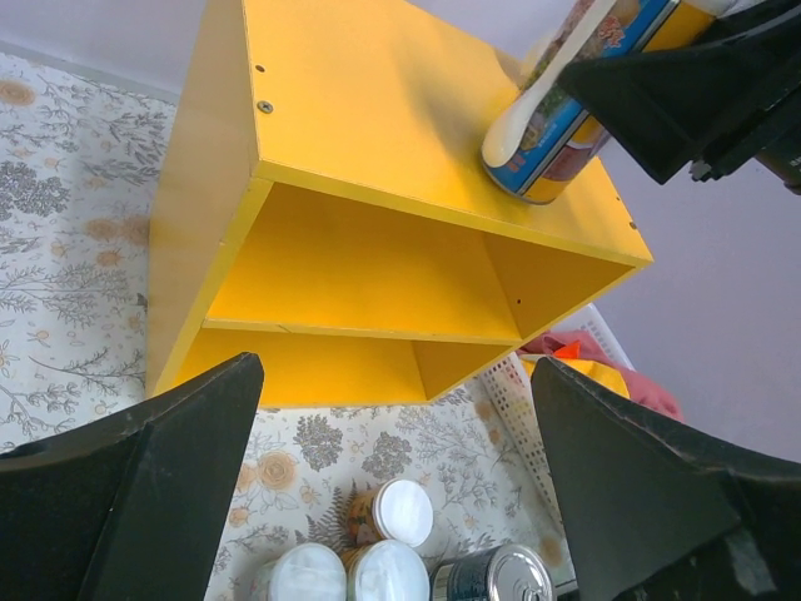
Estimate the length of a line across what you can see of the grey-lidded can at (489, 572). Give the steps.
Real span ≈ 11.8 cm
Edge pixels: (434, 572), (547, 572)
Span in the image = 547 - 434 = 113 px
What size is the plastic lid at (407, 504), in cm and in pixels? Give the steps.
Real span ≈ 5.8 cm
Edge pixels: (395, 539), (415, 482)
Span in the image = sqrt((415 - 395)^2 + (539 - 482)^2) = 60 px
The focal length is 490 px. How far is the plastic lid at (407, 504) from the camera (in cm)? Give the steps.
Distance from the camera = focal length * real span / span in the image = 490 * 5.8 / 60 = 47.4 cm
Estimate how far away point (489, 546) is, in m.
0.597
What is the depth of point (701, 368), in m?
0.790
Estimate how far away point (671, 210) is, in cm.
85.0
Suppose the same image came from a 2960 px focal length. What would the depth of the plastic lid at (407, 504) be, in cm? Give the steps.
Distance from the camera = focal length * real span / span in the image = 2960 * 5.8 / 60 = 286.1 cm
